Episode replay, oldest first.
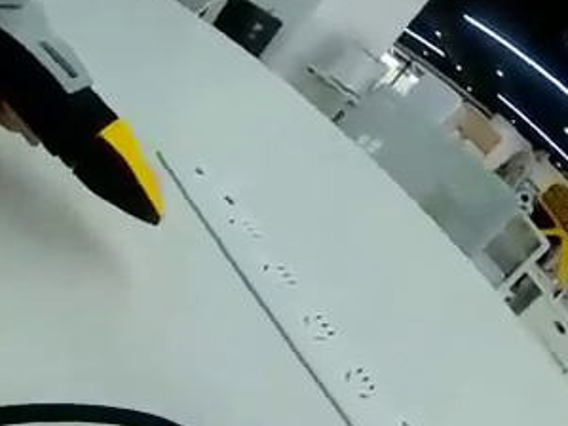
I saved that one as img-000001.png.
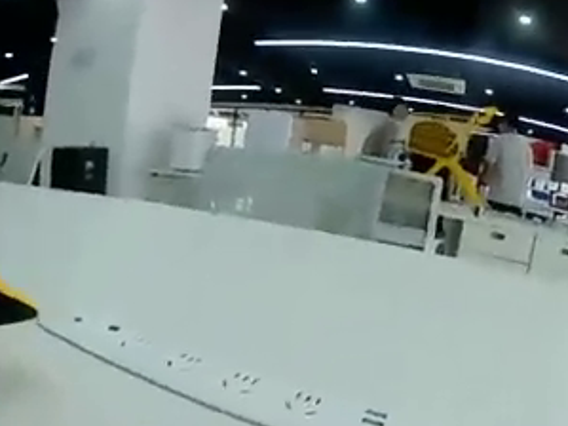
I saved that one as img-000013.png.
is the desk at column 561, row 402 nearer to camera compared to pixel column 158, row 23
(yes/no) yes
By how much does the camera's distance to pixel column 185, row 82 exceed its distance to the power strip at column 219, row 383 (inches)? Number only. 111.6
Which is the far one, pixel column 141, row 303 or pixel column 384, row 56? pixel column 384, row 56
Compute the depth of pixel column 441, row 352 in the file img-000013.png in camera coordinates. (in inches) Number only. 12.2
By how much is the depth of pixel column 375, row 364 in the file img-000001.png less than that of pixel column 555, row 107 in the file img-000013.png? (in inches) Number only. 183.2
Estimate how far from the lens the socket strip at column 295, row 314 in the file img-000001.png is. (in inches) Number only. 9.2
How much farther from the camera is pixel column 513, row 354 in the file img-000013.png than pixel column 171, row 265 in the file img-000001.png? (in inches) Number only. 4.1
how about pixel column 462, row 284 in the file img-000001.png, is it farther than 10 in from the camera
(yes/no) yes
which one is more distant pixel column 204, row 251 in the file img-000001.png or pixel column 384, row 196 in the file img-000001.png pixel column 384, row 196 in the file img-000001.png
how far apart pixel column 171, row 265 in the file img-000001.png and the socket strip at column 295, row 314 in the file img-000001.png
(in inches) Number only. 3.1
